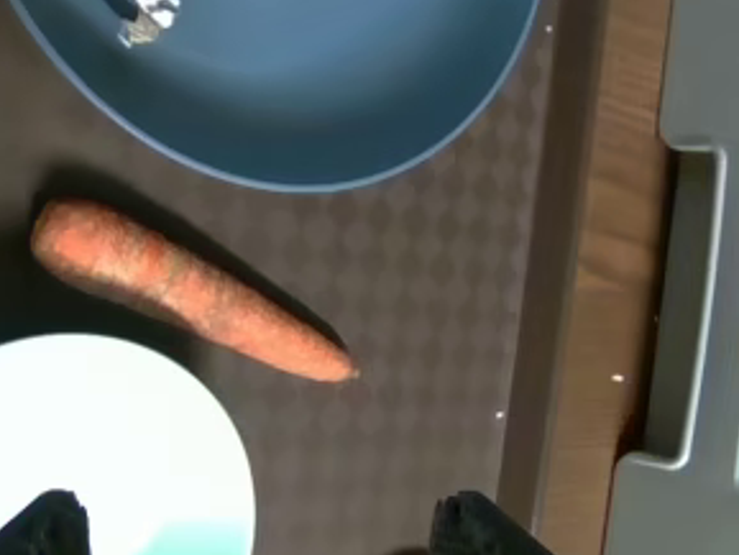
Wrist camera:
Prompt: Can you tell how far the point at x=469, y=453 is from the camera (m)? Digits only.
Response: 0.368

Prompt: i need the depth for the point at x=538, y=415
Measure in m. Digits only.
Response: 0.390

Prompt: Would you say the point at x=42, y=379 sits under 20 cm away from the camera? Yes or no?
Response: No

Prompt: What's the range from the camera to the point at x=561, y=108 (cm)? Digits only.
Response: 38.1

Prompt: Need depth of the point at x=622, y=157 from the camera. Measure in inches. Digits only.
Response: 16.3

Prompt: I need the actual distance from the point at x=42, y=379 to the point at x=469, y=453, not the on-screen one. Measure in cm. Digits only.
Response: 19.5

